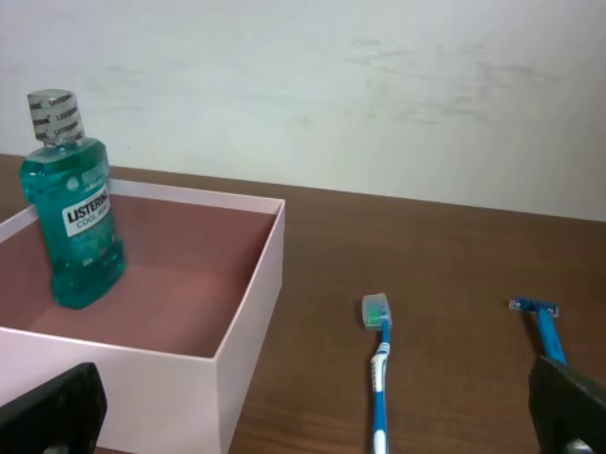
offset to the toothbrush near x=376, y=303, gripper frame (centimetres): right by 6, then down by 14, then forward by 24
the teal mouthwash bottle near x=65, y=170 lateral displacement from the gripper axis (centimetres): left by 18
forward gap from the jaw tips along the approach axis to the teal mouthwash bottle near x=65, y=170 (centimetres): 22
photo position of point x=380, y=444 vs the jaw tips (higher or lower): lower
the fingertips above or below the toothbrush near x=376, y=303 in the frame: below
